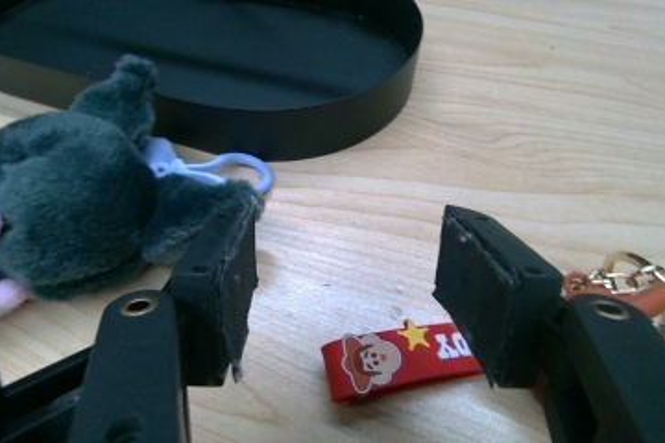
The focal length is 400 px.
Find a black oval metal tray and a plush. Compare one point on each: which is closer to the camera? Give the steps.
Black oval metal tray: at (287, 72), depth ≈ 23.0 cm
Plush: at (56, 216), depth ≈ 12.0 cm
Compare the depths: 12.0 < 23.0
Closer: plush
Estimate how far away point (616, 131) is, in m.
0.20
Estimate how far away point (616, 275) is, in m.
0.12
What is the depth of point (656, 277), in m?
0.11
